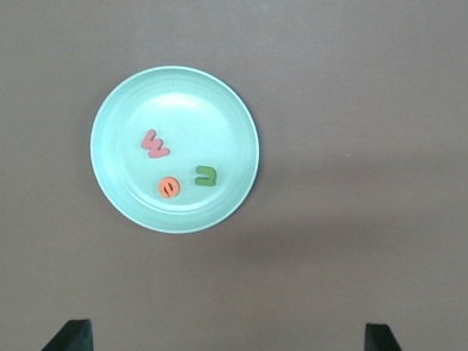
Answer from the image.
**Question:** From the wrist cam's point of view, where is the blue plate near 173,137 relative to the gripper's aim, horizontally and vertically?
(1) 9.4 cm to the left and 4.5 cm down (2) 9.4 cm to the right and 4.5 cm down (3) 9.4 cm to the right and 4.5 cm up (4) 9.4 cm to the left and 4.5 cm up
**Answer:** (4) 9.4 cm to the left and 4.5 cm up

